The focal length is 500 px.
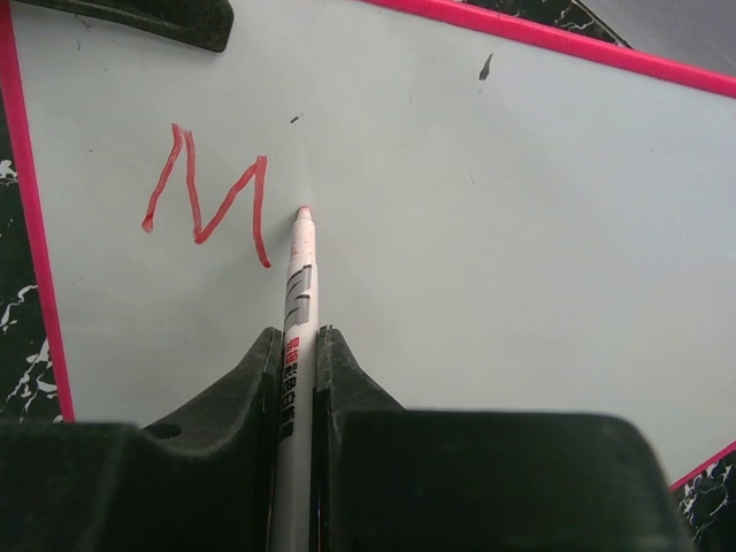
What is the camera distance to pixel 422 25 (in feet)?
0.487

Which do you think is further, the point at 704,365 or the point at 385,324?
the point at 704,365

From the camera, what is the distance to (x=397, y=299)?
0.719 feet

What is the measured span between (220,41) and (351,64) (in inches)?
1.55

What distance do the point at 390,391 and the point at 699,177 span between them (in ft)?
0.530

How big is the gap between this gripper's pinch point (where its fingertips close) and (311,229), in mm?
43

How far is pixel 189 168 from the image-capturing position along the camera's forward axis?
16.7cm

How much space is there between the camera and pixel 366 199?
0.605 ft

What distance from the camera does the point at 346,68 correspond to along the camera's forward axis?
0.153 meters

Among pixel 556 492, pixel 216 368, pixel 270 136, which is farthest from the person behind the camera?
pixel 216 368

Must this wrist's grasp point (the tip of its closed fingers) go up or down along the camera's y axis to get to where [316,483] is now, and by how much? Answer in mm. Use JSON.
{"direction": "down", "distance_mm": 24}

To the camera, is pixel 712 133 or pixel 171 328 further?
pixel 171 328

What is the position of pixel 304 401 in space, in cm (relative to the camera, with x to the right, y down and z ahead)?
(-1.5, 3.0, 11.9)

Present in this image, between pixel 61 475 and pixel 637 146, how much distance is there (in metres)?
0.202

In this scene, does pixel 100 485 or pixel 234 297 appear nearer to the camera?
pixel 100 485

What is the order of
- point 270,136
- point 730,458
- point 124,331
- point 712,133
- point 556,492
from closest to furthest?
point 556,492, point 270,136, point 712,133, point 124,331, point 730,458

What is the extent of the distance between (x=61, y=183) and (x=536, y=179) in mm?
169

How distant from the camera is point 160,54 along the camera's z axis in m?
0.143

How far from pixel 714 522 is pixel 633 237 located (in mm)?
395

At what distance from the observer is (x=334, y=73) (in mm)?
154

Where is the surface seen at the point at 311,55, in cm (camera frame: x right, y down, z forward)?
(-1.7, -6.6, 14.9)

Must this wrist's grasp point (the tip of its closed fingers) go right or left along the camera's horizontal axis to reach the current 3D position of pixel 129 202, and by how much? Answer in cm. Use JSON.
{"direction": "left", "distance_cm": 6.6}

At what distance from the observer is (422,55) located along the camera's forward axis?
0.154 metres

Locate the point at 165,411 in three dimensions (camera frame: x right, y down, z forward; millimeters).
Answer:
(-106, 71, 252)

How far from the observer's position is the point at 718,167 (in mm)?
195

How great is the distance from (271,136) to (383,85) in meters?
0.040

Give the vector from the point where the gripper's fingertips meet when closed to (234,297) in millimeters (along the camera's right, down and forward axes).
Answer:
(-37, -10, 60)
